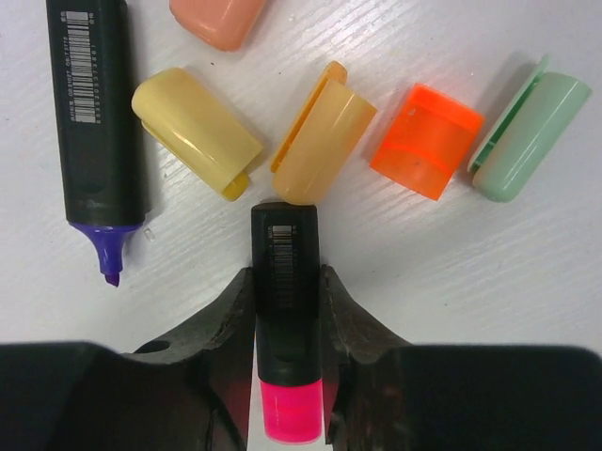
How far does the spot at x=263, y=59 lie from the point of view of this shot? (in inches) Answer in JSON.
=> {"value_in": 4.9}
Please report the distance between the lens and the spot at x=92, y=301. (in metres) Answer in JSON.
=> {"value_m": 0.157}
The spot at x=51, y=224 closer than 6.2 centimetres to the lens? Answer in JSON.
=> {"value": false}
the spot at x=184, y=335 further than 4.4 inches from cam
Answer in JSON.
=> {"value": false}
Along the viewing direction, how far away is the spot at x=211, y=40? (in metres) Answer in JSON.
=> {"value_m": 0.109}
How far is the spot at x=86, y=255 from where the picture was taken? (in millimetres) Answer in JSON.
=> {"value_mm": 150}
